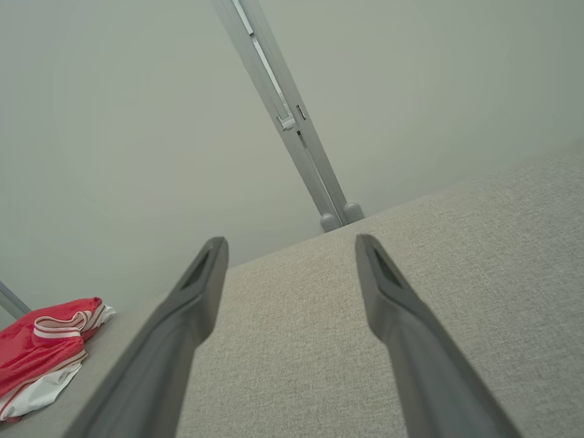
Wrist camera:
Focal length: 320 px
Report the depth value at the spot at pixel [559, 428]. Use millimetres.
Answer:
Around 170 millimetres.
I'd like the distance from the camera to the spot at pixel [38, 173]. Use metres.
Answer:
Roughly 0.736 metres from the viewpoint.
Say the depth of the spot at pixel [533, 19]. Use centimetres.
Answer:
The camera is 54.6 centimetres from the spot at pixel [533, 19].
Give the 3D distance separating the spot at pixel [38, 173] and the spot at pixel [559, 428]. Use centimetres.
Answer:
96.4 centimetres or so.
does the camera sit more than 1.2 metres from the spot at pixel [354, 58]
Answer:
no
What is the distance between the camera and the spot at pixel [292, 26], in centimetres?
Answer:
Somewhere near 58.9 centimetres.
